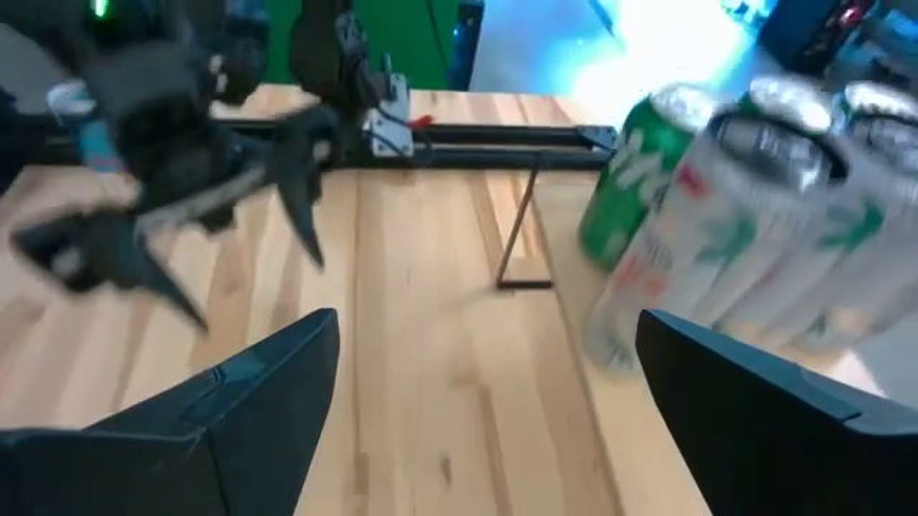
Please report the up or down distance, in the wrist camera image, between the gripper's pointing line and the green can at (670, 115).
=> up by 0.041 meters
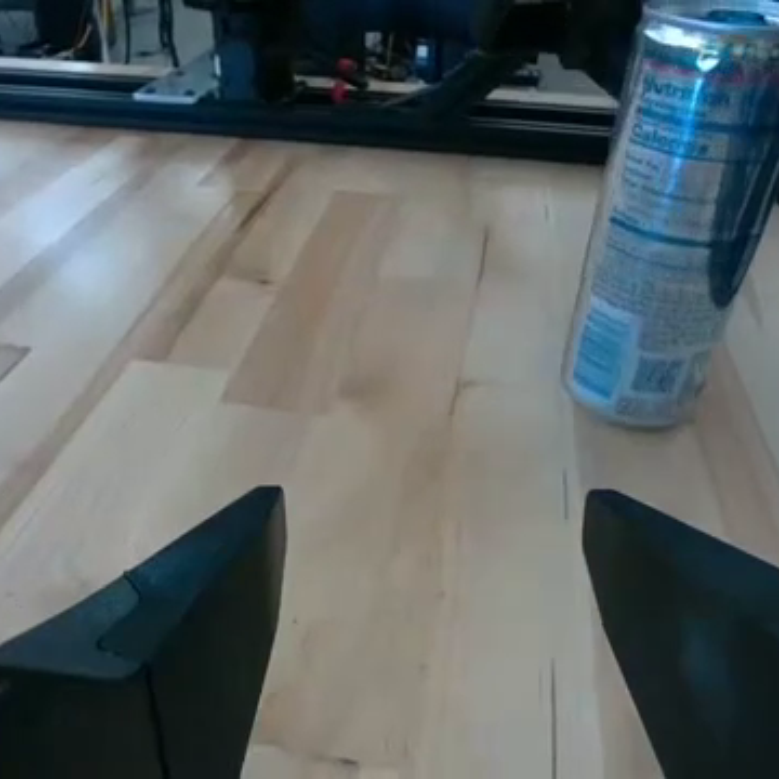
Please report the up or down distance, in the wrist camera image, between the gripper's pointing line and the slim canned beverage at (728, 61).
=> up by 0.076 meters
